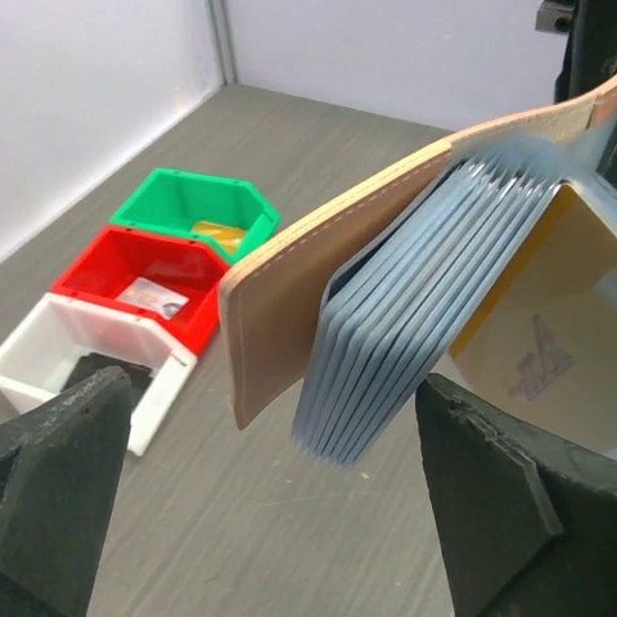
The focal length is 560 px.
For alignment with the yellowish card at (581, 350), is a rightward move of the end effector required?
Yes

